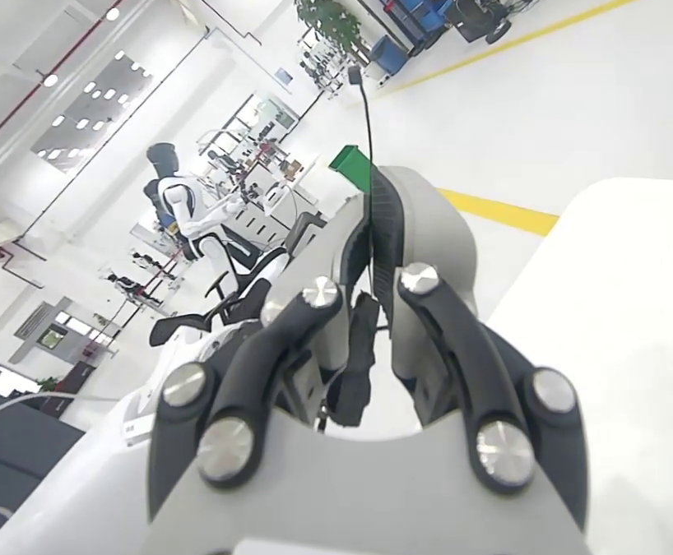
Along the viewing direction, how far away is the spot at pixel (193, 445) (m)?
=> 0.07
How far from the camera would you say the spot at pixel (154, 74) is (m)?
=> 6.40
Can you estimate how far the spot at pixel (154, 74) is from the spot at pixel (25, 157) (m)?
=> 2.52
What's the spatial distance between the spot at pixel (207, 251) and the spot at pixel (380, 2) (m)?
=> 3.84
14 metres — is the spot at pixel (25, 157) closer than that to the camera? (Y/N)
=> Y.
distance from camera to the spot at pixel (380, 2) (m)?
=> 4.00
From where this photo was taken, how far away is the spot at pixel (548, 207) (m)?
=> 1.37
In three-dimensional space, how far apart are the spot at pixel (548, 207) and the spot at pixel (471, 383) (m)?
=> 1.57
